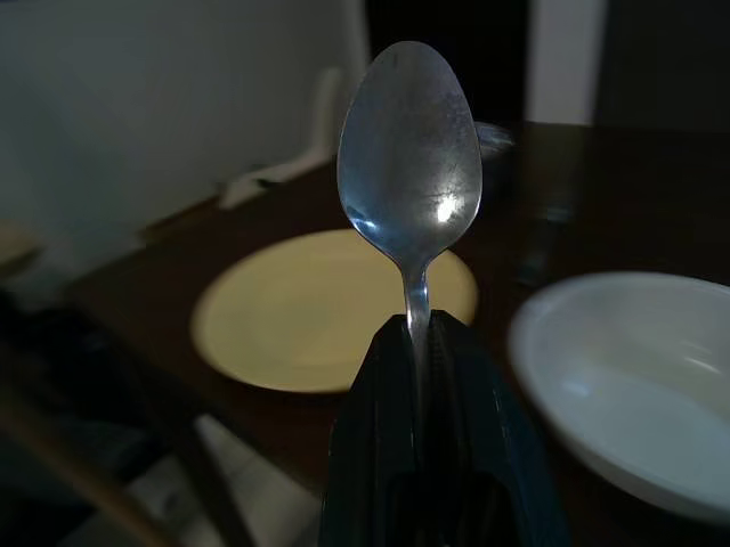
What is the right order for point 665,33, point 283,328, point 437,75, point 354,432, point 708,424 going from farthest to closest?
point 665,33 > point 283,328 > point 708,424 > point 437,75 > point 354,432

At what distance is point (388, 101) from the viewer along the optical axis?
123mm

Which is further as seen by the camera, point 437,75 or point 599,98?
point 599,98

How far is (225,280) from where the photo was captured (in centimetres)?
38.0

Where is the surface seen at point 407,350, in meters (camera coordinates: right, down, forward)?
(0.007, 0.016, 0.088)

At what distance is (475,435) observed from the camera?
0.068 metres

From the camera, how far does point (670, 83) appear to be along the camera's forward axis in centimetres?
90.2

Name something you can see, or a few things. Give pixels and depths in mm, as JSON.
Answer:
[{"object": "spoon", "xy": [410, 160], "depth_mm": 122}]

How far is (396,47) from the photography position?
0.404 feet

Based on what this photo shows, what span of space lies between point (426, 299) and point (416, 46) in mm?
68

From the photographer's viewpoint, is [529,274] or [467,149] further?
[529,274]

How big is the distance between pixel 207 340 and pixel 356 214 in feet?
0.727

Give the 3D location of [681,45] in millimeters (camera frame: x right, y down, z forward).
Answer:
(584, -417, 866)

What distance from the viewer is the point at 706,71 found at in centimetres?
86.0

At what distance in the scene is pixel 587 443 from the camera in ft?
0.612

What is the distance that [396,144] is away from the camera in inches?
4.81
